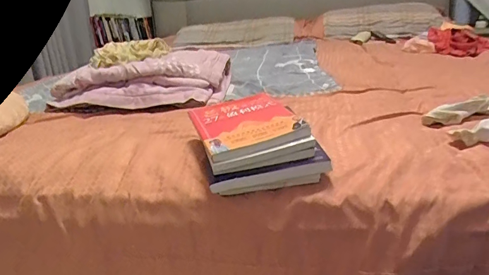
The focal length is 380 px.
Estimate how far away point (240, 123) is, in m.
0.608
